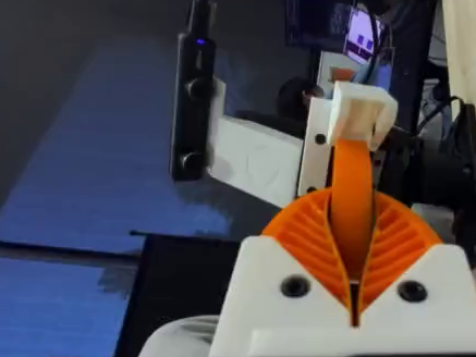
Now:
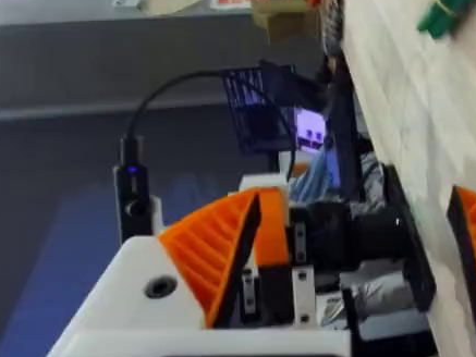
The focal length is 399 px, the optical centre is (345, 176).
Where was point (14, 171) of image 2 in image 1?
[53, 4]
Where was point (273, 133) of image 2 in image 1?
[323, 29]
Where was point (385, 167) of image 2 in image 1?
[463, 105]
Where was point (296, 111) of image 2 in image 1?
[353, 11]
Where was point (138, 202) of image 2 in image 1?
[200, 82]
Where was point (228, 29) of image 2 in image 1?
out of view
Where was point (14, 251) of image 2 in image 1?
[47, 87]
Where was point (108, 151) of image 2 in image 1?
[149, 7]
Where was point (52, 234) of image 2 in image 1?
[84, 79]
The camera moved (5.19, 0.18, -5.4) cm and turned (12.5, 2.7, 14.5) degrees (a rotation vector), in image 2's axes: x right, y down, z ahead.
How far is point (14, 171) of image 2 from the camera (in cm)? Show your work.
In image 1: (53, 4)
Lens distortion: small
Corrected for the turn = (53, 4) rotated by (-12.5, -2.7, -14.5) degrees = (15, 172)
Disparity in x = 15 − 14 = 1 px, too small to triangulate
Depth ≈ 209.5 cm
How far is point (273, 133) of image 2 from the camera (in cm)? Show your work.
In image 1: (323, 29)
Lens distortion: small
Corrected for the turn = (323, 29) rotated by (-12.5, -2.7, -14.5) degrees = (282, 132)
Disparity in x = 282 − 273 = 9 px, too small to triangulate
Depth ≈ 200.2 cm
